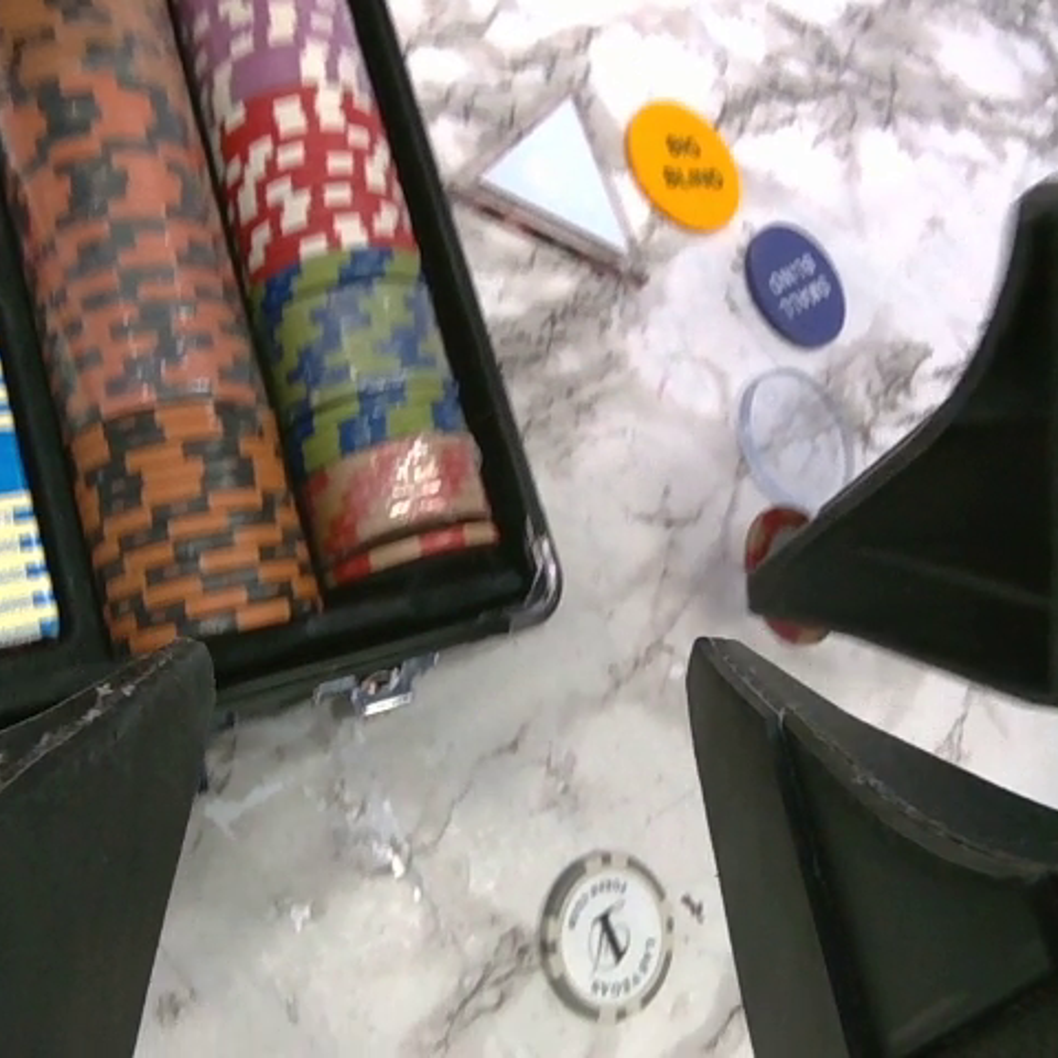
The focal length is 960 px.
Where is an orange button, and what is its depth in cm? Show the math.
Position in the image: (682, 164)
Endpoints: (634, 117), (732, 215)
Apparent size = √((732 − 634)² + (215 − 117)²) = 139 px
True size ≈ 4.8 cm
Depth = focal length × true size ÷ apparent size = 960 × 4.8 ÷ 139 = 33.2 cm
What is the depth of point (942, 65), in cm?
45.1
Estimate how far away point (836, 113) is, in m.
0.394
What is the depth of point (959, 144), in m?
0.440
